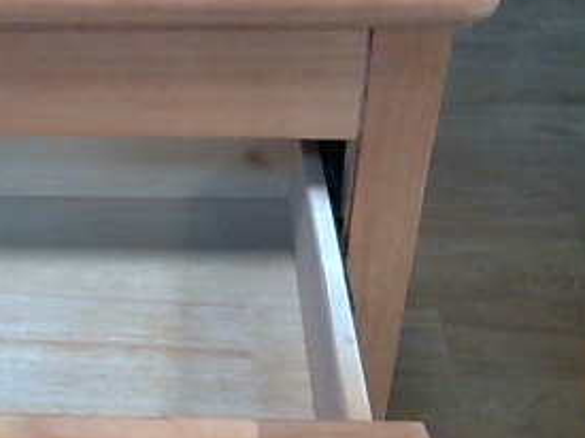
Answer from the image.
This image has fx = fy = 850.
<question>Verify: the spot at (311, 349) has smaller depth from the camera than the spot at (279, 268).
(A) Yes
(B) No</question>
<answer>(A) Yes</answer>
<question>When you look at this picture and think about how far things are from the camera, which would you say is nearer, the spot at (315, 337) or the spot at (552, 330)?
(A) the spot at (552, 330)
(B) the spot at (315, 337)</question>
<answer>(B) the spot at (315, 337)</answer>
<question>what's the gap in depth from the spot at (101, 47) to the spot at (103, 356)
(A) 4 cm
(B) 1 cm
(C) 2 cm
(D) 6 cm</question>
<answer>(D) 6 cm</answer>
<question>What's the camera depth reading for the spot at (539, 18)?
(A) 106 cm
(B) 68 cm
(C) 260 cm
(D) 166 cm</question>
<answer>(D) 166 cm</answer>
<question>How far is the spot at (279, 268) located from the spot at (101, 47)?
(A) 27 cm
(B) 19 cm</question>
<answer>(B) 19 cm</answer>
